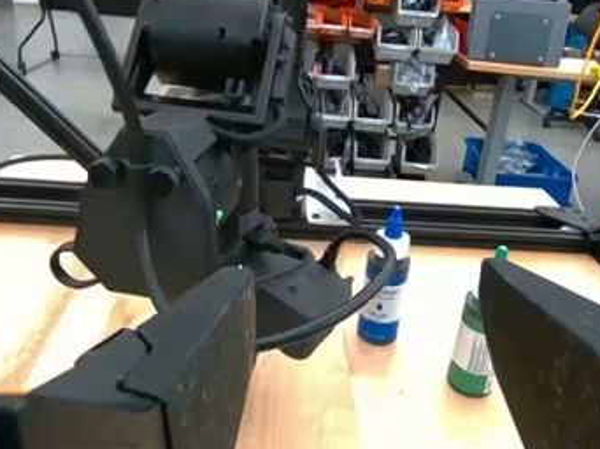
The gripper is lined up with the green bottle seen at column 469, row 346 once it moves ninety-eight millimetres to the right and one hundred ninety-five millimetres down.
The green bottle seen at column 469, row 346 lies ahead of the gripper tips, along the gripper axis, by two hundred forty-two millimetres.
